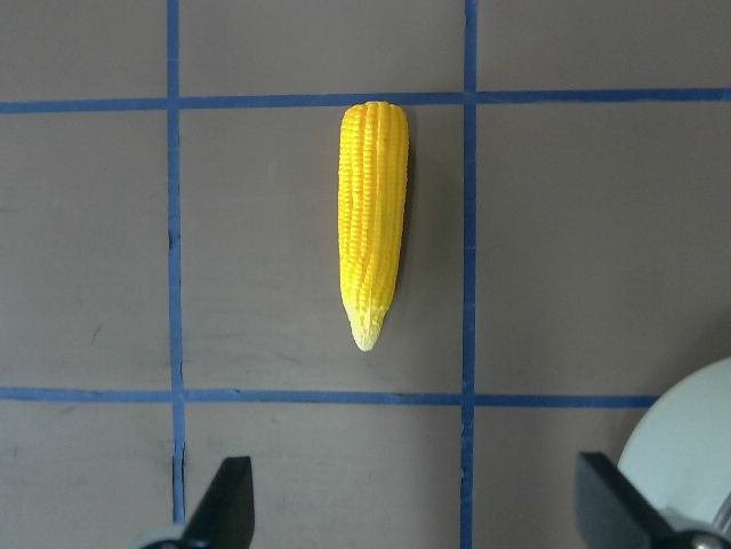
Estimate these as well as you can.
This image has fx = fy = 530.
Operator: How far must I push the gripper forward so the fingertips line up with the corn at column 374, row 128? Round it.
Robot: roughly 24 cm
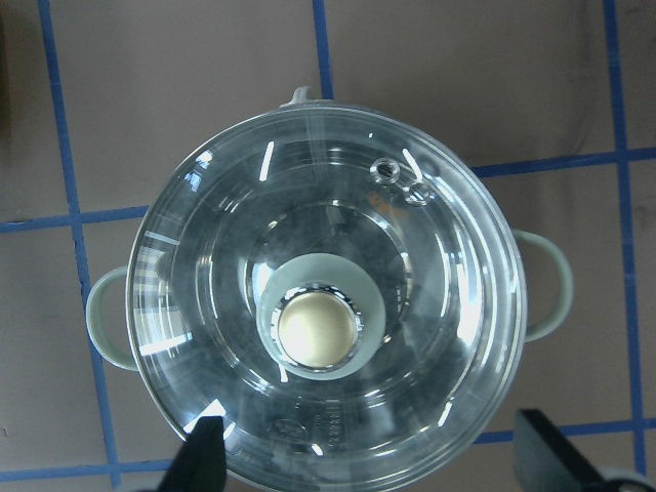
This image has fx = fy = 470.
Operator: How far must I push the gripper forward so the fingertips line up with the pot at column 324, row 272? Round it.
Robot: roughly 10 cm
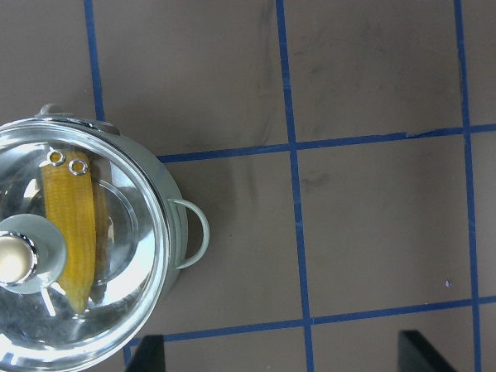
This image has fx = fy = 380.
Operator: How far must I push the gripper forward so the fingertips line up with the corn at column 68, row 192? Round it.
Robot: roughly 25 cm
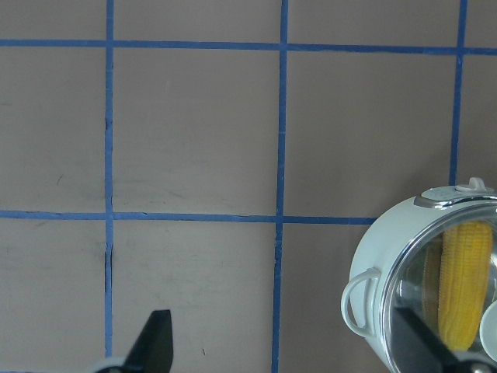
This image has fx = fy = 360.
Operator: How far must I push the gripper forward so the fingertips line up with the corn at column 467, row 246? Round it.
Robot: roughly 25 cm
